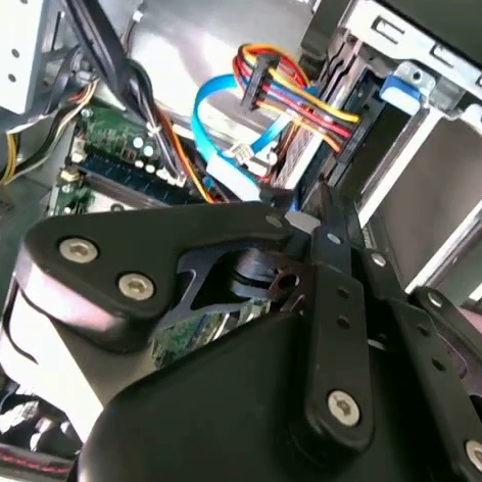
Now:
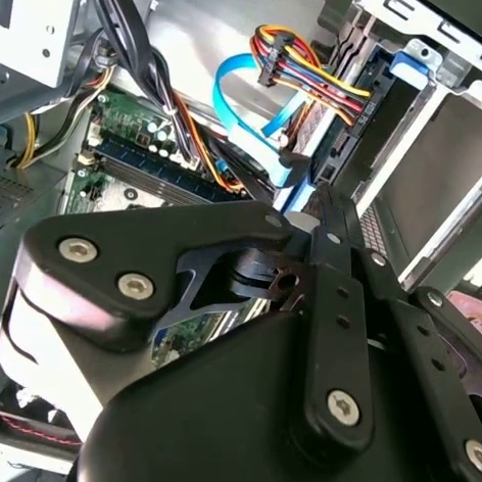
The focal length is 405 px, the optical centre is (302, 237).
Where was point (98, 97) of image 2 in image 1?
[81, 112]
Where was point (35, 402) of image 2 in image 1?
[18, 426]
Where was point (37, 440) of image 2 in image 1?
[19, 467]
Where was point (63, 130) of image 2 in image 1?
[46, 145]
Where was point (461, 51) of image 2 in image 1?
[454, 76]
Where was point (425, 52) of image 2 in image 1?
[417, 76]
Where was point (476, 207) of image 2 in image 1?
[472, 235]
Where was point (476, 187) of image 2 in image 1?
[473, 214]
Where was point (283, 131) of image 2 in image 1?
[272, 148]
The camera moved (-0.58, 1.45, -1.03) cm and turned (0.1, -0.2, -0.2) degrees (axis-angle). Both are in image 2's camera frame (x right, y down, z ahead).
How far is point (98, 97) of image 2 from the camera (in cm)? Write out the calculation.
In image 1: (81, 112)
Lens distortion: small
Without the rotation = (81, 112) rotated by (-0.1, 0.2, 0.2) degrees = (83, 112)
Disparity in x = 83 - 98 = -15 px
Pixels from centre = 83 - 302 = -219 px
Depth = (focal length × move right - pixels from centre × move ahead) / disparity = (405 × (-0.58) - (-219) × (-1.03)) / (-15) = (-234.9 - 225.57) / (-15) = -460.47 / (-15) = 30.7 cm
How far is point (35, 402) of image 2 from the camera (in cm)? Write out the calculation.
In image 1: (18, 426)
Lens distortion: small
Without the rotation = (18, 426) rotated by (-0.1, 0.2, 0.2) degrees = (19, 425)
Disparity in y = 425 - 402 = 23 px
Pixels from centre = 425 - 237 = 188 px
Depth = (focal length × move down - pixels from centre × move ahead) / disparity = (405 × 1.45 - 188 × (-1.03)) / 23 = (587.25 - (-193.64)) / 23 = 780.89 / 23 = 34.0 cm
